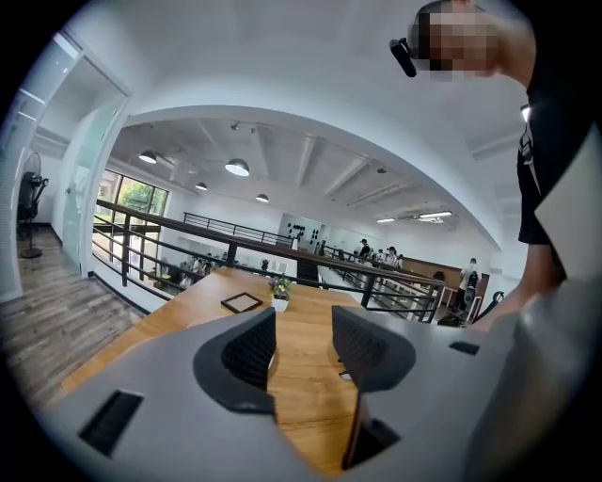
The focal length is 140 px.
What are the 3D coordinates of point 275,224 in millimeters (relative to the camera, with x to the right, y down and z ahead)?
(-1236, -716, 6461)

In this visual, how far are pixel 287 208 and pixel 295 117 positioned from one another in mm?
5127

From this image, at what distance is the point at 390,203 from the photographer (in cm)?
501.7

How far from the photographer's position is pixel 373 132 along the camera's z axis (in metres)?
1.110

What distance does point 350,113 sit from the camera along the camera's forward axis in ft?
3.505

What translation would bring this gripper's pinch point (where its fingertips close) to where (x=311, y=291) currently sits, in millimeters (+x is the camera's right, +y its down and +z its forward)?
(62, 306, 845)

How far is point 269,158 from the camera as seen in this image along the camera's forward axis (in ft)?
14.635

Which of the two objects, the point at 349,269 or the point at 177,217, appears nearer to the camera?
the point at 349,269

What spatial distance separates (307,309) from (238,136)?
4.427m

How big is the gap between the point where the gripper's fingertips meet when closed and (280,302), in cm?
52.4

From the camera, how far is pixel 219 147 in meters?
3.662

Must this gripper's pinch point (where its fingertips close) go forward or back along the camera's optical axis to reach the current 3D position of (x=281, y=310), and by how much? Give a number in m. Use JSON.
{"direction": "forward", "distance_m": 0.478}

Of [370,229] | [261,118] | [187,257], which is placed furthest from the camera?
[370,229]

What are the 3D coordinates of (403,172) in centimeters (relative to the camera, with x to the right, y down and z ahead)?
(121.2, -80.0, 137.9)

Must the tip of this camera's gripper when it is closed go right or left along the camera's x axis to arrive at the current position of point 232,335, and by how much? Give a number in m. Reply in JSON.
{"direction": "left", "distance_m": 0.047}

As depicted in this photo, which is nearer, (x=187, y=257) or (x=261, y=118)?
(x=261, y=118)

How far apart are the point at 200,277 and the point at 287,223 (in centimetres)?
561.4

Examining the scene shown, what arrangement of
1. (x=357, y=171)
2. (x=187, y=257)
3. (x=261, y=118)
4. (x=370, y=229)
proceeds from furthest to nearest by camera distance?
1. (x=370, y=229)
2. (x=187, y=257)
3. (x=357, y=171)
4. (x=261, y=118)

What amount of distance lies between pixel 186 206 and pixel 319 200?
6.344 meters

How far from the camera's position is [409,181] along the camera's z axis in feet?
10.674

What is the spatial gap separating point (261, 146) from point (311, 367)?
15.218 ft

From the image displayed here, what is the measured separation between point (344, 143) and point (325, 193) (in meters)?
4.963

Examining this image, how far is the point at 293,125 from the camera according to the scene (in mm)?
1155

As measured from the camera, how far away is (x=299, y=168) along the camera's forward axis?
4.778m

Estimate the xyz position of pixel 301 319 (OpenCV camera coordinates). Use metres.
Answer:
(-0.002, 0.350, 0.575)

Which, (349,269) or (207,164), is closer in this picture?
(349,269)

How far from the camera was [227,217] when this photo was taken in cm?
608.8
